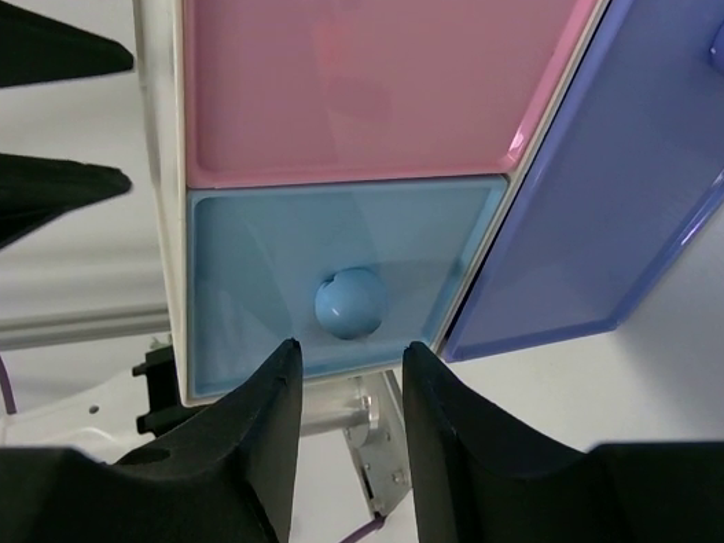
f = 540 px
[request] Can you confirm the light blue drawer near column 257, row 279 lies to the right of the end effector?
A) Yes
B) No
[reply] B
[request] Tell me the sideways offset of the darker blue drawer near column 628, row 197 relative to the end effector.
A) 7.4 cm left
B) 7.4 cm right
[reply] B
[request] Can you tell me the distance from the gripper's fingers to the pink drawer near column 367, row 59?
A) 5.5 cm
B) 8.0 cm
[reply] B
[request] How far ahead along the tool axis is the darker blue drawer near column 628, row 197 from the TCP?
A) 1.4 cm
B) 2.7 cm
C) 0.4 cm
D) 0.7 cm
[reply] B
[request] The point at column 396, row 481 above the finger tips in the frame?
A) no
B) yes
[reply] A
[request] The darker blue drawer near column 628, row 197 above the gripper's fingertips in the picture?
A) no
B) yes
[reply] B
